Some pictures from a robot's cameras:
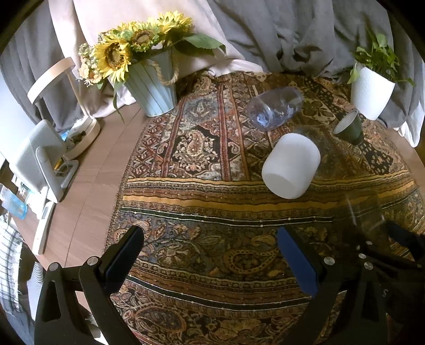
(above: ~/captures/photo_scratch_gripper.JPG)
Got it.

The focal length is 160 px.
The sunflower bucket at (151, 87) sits 321 millimeters from the camera.
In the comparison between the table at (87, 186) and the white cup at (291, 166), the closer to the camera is the white cup.
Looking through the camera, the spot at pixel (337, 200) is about 186 millimeters away.
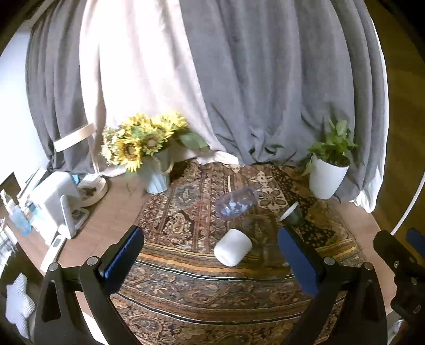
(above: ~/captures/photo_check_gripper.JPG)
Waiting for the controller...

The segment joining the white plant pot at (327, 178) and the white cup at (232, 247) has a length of 382 millimeters.
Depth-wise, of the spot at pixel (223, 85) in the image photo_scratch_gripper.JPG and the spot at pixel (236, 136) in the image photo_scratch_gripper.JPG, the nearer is the spot at pixel (236, 136) in the image photo_scratch_gripper.JPG.
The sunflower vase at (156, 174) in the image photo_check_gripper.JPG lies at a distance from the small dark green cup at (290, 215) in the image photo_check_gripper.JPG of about 422 millimeters.
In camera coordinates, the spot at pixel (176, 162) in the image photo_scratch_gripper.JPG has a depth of 278 millimeters.
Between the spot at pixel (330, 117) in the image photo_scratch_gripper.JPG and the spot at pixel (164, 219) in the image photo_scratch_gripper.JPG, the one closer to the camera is the spot at pixel (164, 219) in the image photo_scratch_gripper.JPG.
